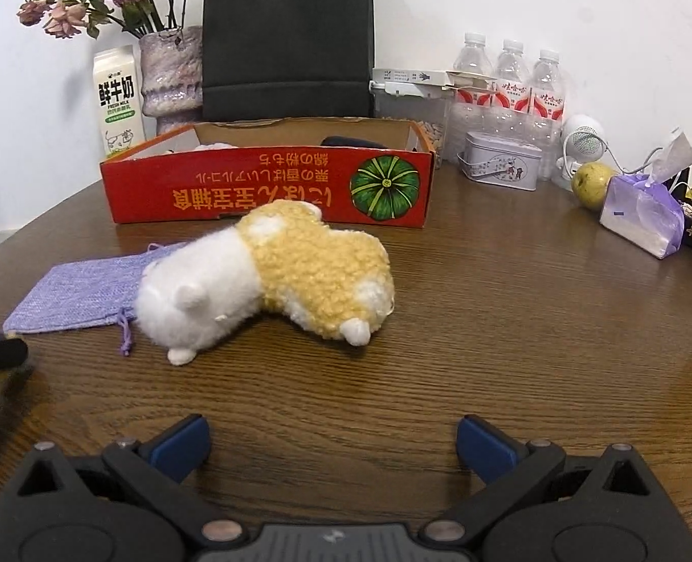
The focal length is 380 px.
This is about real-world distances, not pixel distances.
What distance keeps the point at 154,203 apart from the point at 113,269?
102 mm

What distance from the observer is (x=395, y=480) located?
0.131m

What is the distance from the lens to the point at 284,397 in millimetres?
165

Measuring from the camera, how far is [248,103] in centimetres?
50.2

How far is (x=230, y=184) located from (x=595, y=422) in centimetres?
32.3

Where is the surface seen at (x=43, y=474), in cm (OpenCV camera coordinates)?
(-7.1, 4.2, 5.8)

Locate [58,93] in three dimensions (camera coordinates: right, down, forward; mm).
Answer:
(-655, -470, 614)

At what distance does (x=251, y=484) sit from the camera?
126 mm

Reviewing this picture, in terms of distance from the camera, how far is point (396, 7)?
49.0cm

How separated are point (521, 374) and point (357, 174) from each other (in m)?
0.204

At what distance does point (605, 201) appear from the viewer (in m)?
0.377

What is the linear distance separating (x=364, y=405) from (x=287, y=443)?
0.039m

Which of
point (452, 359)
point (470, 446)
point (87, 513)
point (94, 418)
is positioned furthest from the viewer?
point (452, 359)

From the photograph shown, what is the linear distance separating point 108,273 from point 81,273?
3.1cm

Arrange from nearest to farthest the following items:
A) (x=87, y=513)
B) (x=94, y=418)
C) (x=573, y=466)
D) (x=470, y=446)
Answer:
(x=87, y=513) < (x=573, y=466) < (x=470, y=446) < (x=94, y=418)

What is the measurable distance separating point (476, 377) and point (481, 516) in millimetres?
130

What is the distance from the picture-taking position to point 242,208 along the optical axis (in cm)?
33.4

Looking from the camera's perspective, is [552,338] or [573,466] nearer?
[573,466]

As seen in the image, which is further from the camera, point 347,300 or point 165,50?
point 165,50

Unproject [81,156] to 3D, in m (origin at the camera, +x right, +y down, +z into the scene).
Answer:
(-0.609, -0.316, 0.698)

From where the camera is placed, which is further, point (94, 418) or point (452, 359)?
point (452, 359)

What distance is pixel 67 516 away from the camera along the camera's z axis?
0.142 ft

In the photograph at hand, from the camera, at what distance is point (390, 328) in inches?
8.33
